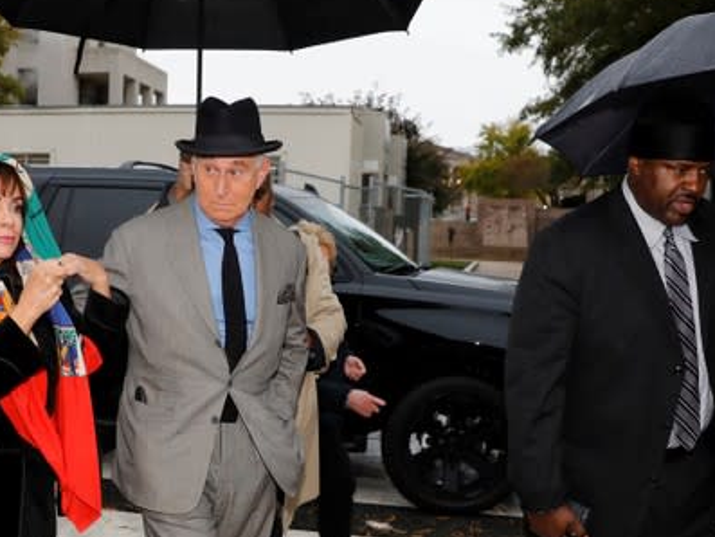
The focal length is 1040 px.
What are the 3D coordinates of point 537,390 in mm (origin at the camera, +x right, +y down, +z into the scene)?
(481, 329, 2840)

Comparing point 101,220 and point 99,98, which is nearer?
point 101,220

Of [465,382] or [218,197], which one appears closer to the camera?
[218,197]

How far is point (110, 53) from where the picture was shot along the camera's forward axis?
44739 millimetres

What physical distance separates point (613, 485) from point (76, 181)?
15.1ft

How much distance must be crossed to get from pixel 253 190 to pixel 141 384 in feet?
2.21

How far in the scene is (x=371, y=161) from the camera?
25.9 metres

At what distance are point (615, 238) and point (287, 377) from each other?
1.06 m

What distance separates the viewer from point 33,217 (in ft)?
9.59

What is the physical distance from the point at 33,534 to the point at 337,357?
184 cm

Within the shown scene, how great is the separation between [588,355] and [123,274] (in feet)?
4.42

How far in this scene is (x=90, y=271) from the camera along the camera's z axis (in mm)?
2766

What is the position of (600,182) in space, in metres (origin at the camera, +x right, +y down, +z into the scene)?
(8.31, -2.90, 37.11)

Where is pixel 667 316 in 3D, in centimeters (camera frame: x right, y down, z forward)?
(85, 14, 295)

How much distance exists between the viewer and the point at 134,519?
601 cm

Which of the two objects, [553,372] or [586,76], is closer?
[553,372]

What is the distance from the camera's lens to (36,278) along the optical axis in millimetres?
2520

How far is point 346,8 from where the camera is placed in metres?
4.28

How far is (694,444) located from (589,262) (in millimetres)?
604

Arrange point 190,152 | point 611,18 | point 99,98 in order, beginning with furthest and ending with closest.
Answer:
point 99,98
point 611,18
point 190,152

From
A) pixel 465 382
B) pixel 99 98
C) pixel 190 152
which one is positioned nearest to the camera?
pixel 190 152

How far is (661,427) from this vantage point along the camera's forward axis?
2.92 m

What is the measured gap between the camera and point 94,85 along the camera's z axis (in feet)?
160
